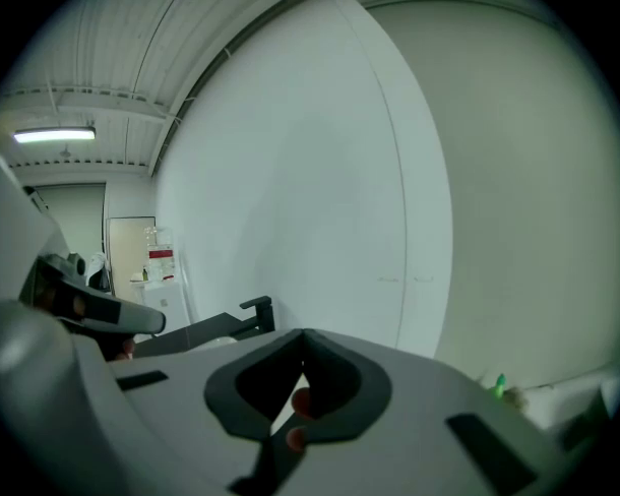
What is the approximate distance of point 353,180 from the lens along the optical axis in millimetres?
328

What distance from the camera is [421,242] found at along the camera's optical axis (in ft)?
0.874

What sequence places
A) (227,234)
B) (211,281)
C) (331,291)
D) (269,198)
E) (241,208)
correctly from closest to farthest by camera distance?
(331,291), (269,198), (241,208), (227,234), (211,281)

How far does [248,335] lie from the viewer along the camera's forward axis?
0.517 metres

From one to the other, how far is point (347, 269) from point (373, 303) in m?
0.098

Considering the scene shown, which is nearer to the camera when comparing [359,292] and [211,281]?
[359,292]

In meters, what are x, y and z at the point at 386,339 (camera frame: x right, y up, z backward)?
(0.182, -0.215, -0.309)

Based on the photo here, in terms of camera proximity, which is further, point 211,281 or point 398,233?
point 211,281

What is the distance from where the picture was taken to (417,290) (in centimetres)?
27.4

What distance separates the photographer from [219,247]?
26.04 inches

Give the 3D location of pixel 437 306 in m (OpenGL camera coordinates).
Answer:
(0.262, -0.118, -0.252)

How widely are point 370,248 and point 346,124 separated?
310mm

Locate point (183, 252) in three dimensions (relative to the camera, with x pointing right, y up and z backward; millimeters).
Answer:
(-1009, -33, -1015)

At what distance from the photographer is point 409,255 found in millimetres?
281

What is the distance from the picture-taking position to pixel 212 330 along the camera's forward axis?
1.741ft

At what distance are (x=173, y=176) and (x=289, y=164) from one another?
163.3 centimetres

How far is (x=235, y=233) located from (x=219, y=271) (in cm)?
25.4

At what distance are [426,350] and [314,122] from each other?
0.637 metres

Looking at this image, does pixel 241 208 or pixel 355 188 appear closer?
pixel 355 188

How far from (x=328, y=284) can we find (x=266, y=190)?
1.128 ft

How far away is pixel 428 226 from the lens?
0.257 m

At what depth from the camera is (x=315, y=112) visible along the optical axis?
0.354 m

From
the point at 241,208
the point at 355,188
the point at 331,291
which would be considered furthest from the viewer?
the point at 241,208
